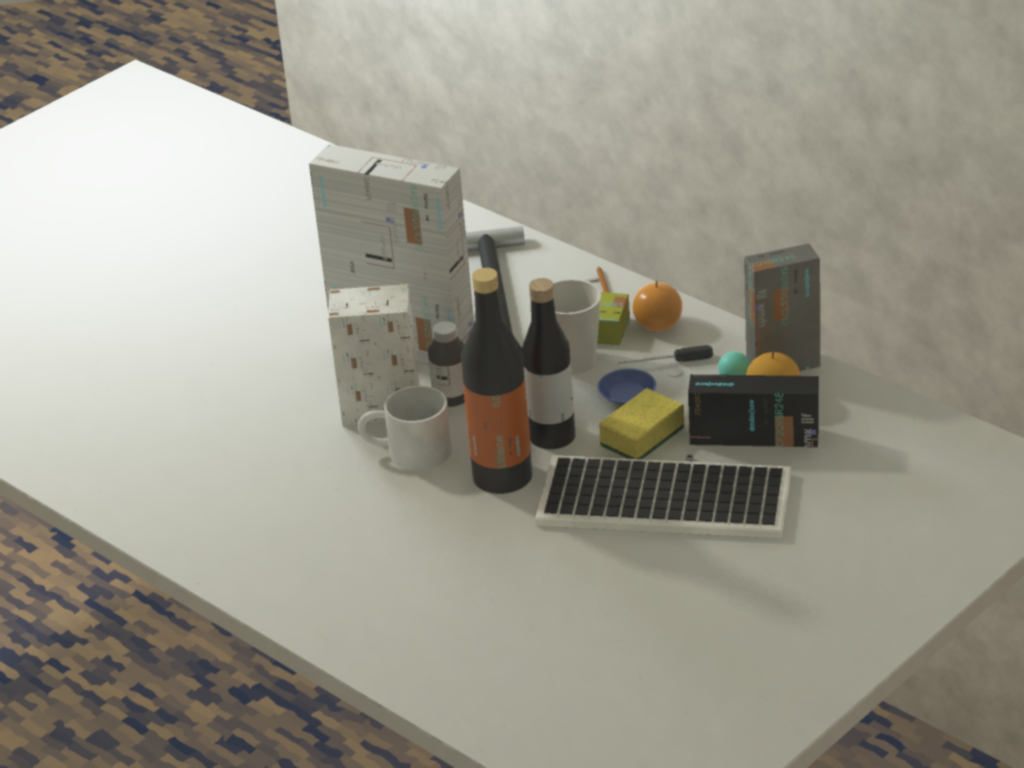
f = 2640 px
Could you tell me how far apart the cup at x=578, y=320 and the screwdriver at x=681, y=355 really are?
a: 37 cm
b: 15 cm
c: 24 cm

b

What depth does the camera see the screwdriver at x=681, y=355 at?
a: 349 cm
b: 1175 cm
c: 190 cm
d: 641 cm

a

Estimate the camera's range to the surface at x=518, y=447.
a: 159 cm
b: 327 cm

b

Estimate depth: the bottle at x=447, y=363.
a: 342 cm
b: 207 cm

a

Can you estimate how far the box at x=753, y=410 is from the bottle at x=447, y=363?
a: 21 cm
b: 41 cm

b

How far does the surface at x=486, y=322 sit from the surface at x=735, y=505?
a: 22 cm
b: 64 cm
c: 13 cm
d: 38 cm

d

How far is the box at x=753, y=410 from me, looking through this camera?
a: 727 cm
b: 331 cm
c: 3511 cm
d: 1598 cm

b

